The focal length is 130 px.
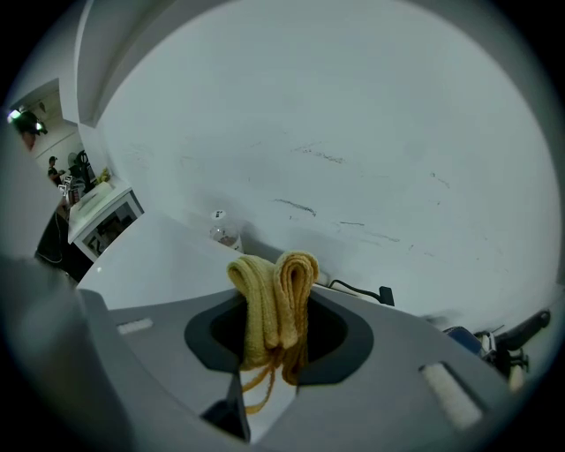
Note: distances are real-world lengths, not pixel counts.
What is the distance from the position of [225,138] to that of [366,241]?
320 millimetres

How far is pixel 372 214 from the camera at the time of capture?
0.191 metres

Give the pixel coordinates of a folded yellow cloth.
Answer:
[269,282]

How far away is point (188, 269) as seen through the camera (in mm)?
129

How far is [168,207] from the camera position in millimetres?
483

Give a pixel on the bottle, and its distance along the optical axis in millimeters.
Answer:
[221,231], 265 millimeters

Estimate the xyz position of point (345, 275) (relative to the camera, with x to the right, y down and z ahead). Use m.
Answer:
(0.162, 0.138, 0.310)

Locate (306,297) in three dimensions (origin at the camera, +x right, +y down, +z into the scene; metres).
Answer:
(0.017, 0.053, 0.086)

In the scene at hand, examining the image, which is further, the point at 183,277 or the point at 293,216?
the point at 293,216

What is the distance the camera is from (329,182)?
19.0 cm

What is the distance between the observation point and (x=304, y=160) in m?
0.183

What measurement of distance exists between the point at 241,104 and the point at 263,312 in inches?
10.02

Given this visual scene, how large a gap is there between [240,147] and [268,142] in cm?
5.5

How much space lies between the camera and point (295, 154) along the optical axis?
182 millimetres

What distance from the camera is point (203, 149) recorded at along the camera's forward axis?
0.231 metres

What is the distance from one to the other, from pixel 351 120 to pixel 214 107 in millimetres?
216

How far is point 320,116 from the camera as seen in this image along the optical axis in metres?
0.139

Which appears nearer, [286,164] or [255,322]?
[255,322]
